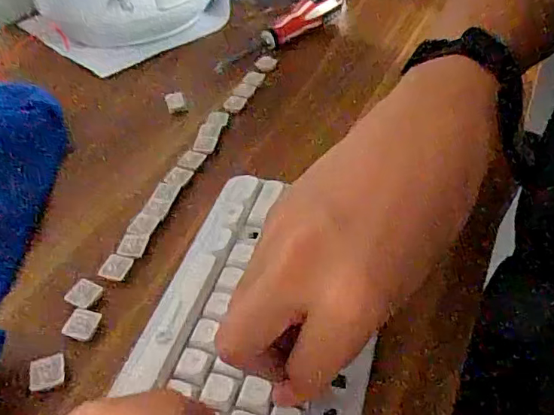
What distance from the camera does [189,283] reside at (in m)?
0.298

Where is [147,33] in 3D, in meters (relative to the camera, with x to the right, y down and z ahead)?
(-0.146, -0.196, 0.561)

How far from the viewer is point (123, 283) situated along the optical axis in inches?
12.66

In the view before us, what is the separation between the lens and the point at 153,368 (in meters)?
0.262

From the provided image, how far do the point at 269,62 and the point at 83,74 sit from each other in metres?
0.199

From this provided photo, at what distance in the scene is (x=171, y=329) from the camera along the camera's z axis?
0.907ft

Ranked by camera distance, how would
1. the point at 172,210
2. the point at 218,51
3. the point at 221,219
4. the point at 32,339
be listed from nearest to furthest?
the point at 32,339 < the point at 221,219 < the point at 172,210 < the point at 218,51

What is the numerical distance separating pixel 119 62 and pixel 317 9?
24.6 centimetres

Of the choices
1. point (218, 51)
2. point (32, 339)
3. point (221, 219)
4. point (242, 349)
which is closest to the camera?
point (242, 349)

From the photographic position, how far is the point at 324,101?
18.98 inches

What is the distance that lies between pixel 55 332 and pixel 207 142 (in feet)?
0.628

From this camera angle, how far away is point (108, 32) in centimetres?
55.7

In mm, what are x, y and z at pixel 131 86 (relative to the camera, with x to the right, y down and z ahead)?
(-145, -120, 495)

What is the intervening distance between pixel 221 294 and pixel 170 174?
13.1 cm

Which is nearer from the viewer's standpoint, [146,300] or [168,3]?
[146,300]

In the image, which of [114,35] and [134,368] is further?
[114,35]

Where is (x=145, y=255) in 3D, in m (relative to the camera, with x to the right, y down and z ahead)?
(-0.089, 0.033, 0.339)

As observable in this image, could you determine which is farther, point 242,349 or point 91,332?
point 91,332

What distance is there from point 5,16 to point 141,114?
0.300 metres

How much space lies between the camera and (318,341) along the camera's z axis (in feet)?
0.662

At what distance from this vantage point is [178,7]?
549mm

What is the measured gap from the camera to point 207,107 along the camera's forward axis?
0.459 metres

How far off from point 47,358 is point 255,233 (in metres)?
0.143
